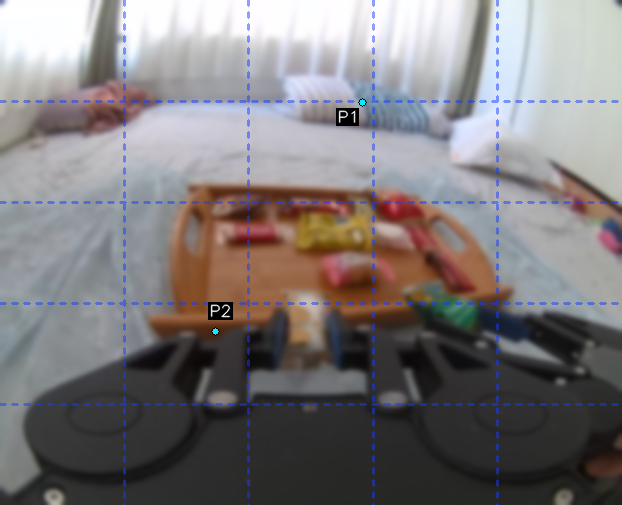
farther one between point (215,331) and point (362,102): point (362,102)
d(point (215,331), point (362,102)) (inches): 50.3
